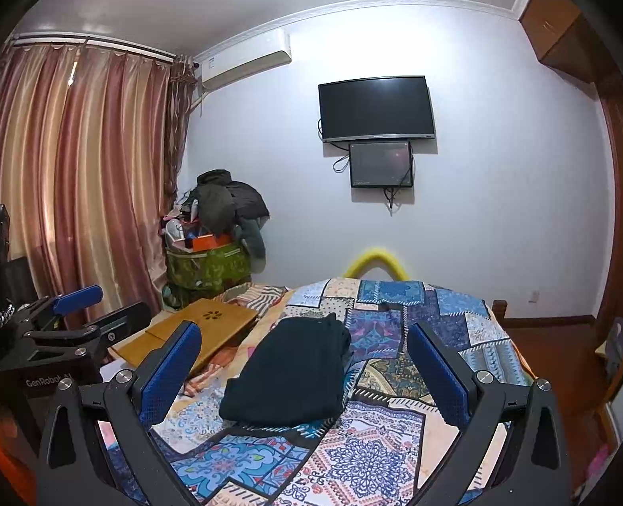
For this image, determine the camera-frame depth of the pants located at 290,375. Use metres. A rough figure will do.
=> about 0.44 m
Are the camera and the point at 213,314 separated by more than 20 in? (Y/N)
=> Y
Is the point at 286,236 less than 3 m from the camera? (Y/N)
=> Y
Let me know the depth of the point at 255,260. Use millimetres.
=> about 2003 mm
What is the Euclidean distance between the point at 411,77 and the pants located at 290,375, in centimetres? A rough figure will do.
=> about 168 cm
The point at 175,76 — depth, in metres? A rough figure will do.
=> about 1.54 m
